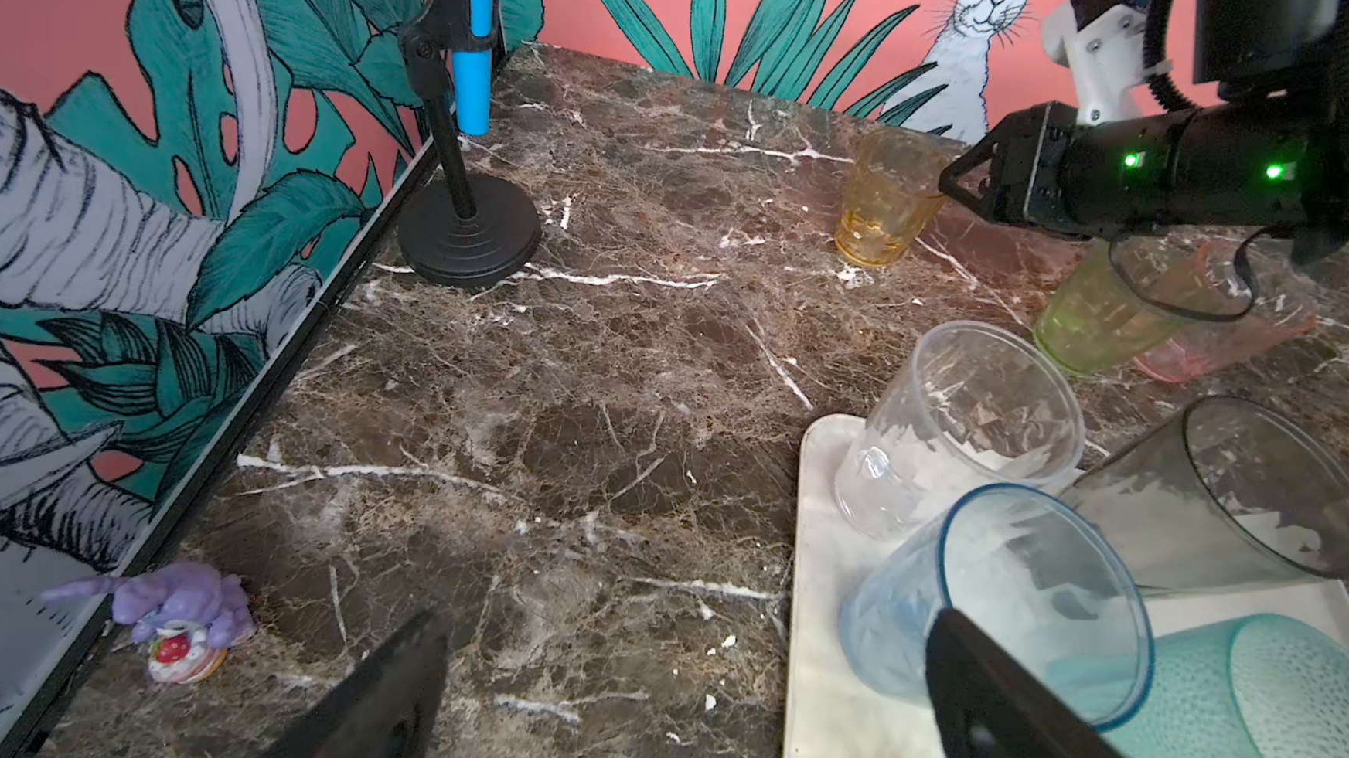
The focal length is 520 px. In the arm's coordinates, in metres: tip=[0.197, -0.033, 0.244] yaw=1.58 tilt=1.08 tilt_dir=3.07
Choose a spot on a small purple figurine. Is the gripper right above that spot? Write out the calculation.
Small purple figurine: pixel (182, 605)
Going straight down, the gripper lands at: (617, 701)
Offset right in the image: about -0.208 m
Offset up in the image: about 0.036 m
Image right, in the arm's axes = (cos(yaw), sin(yaw)) = (cos(1.58), sin(1.58)) = (-0.009, 1.000)
Image up, in the arm's axes = (-sin(yaw), cos(yaw)) = (-1.000, -0.009)
Move = offset right * image right + offset up * image up = -0.208 * (-0.009, 1.000) + 0.036 * (-1.000, -0.009) = (-0.034, -0.208) m
Target = tip + move = (0.197, -0.033) + (-0.034, -0.208) = (0.163, -0.241) m
Length of the move = sqrt((-0.034)^2 + (-0.208)^2) = 0.211 m
Lined up (within 0.02 m)? 0.211 >= 0.02, so no
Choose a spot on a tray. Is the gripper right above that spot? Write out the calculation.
Tray: pixel (858, 737)
Going straight down, the gripper lands at: (617, 701)
Offset right in the image: about 0.134 m
Offset up in the image: about -0.017 m
Image right, in the arm's axes = (cos(yaw), sin(yaw)) = (cos(1.58), sin(1.58)) = (-0.009, 1.000)
Image up, in the arm's axes = (-sin(yaw), cos(yaw)) = (-1.000, -0.009)
Move = offset right * image right + offset up * image up = 0.134 * (-0.009, 1.000) + (-0.017) * (-1.000, -0.009) = (0.016, 0.134) m
Target = tip + move = (0.197, -0.033) + (0.016, 0.134) = (0.213, 0.101) m
Length of the move = sqrt(0.016^2 + 0.134^2) = 0.135 m
Lined up (within 0.02 m)? 0.135 >= 0.02, so no
